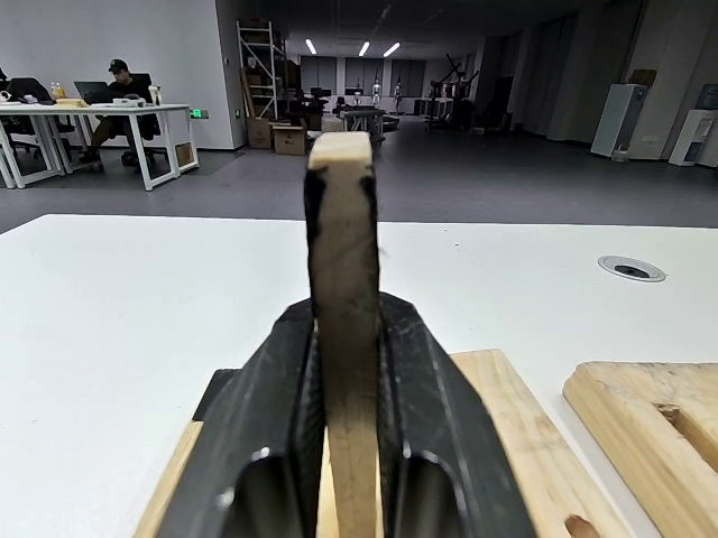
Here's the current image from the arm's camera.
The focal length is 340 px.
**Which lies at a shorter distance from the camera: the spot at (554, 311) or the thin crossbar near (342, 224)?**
The thin crossbar near (342, 224), by the look of it.

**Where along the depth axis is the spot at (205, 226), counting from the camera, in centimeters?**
Around 35.1 centimeters.

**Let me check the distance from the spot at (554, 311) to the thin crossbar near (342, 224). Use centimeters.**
It comes to 23.7 centimeters.

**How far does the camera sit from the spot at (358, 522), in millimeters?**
Its depth is about 97 millimeters.

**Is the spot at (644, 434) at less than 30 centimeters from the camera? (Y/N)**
Y

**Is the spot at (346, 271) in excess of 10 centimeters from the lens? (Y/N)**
N

